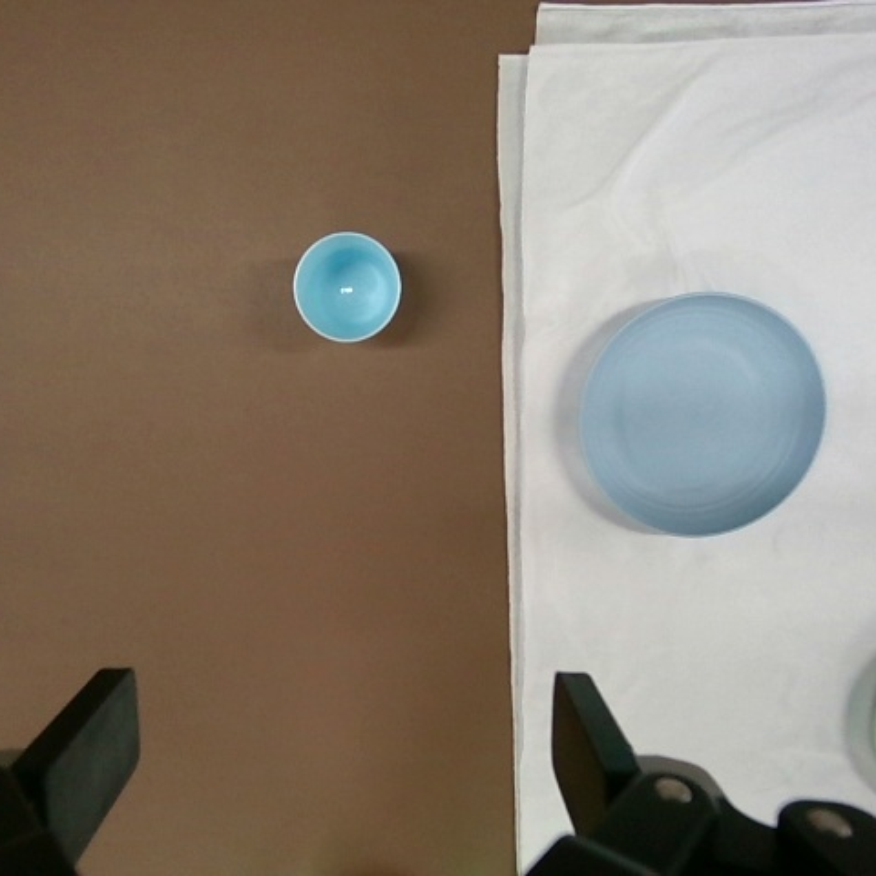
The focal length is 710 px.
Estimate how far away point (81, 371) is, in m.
0.60
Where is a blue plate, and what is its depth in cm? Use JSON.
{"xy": [701, 415], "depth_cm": 58.1}
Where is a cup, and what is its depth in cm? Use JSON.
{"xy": [347, 289], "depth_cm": 57.2}
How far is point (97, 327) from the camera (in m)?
0.59
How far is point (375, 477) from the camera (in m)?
0.60
